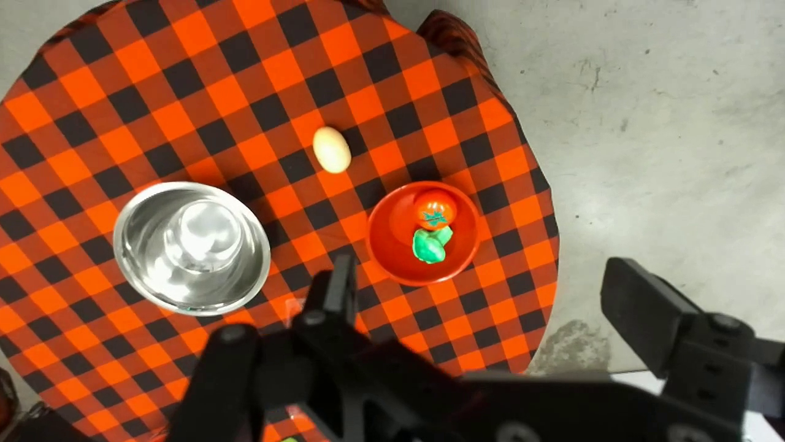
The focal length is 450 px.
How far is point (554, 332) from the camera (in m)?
1.693
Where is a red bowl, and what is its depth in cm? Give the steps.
Location: (393, 261)
Edges: (391, 193), (460, 272)
Size in pixels = √((460 − 391)² + (272 − 193)²) = 105 px
Real size ≈ 14.9 cm
Distance = focal length × real size ÷ size in pixels = 450 × 14.9 ÷ 105 = 63.9 cm
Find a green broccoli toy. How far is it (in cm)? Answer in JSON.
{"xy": [428, 246], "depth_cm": 63.6}
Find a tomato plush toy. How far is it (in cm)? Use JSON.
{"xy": [436, 209], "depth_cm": 62.8}
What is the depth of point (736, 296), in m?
1.665
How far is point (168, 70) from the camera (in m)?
0.567
